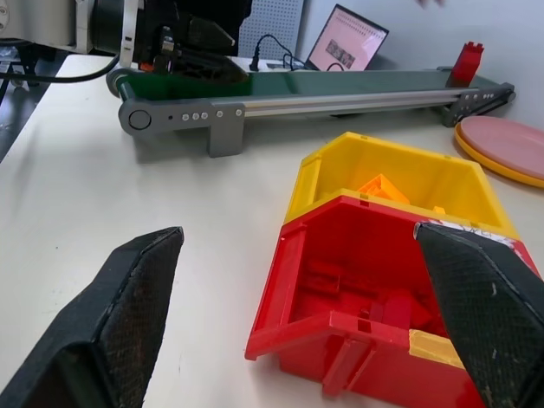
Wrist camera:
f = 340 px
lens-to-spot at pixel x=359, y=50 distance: 108.5 cm
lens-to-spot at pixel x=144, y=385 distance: 7.1 cm
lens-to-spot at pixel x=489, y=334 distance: 7.0 cm
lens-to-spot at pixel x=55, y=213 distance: 29.5 cm
